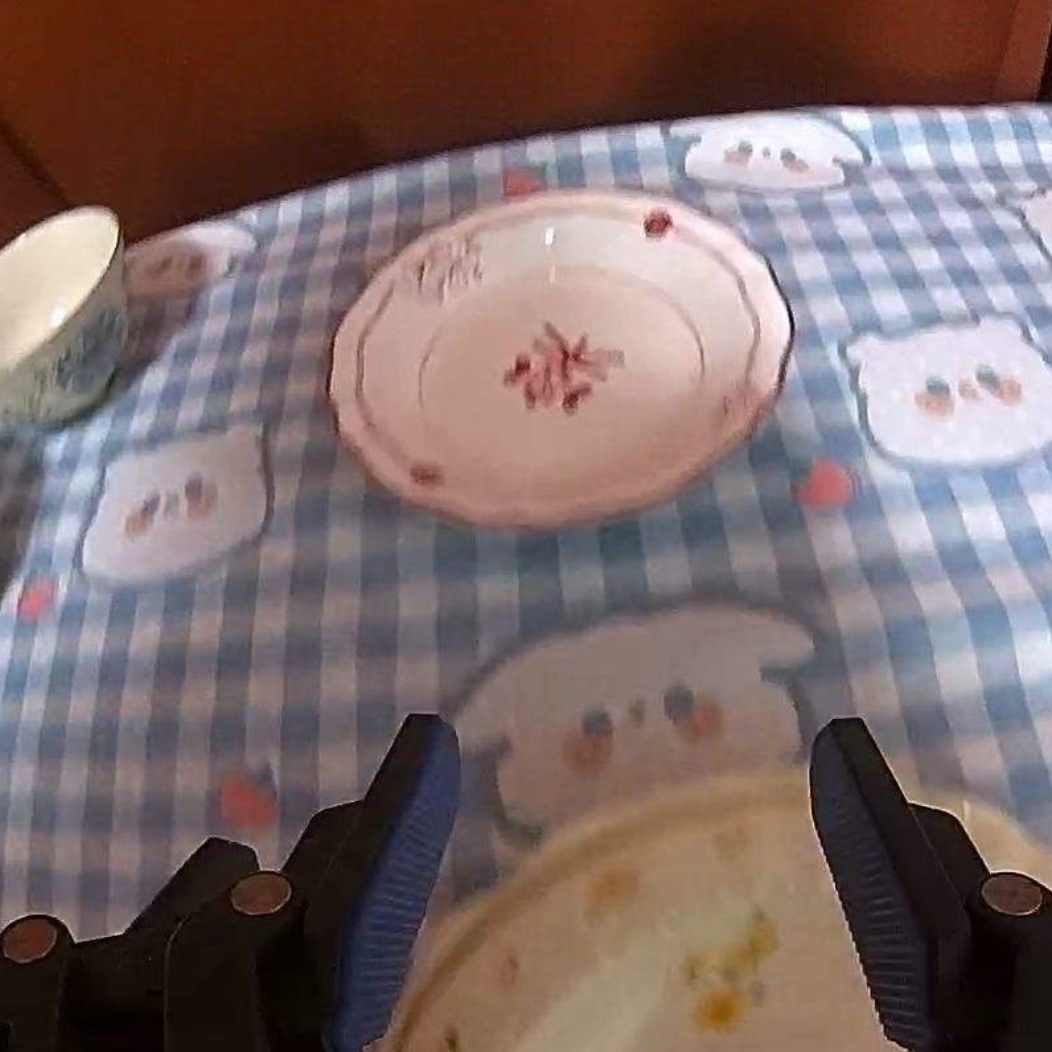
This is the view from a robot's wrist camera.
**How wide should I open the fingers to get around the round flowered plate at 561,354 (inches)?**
Approximately 6.8 inches

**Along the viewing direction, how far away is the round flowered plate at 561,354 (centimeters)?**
Approximately 32.4 centimeters

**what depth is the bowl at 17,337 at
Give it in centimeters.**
Approximately 33.3 centimeters

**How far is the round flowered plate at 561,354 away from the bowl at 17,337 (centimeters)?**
Approximately 29.8 centimeters

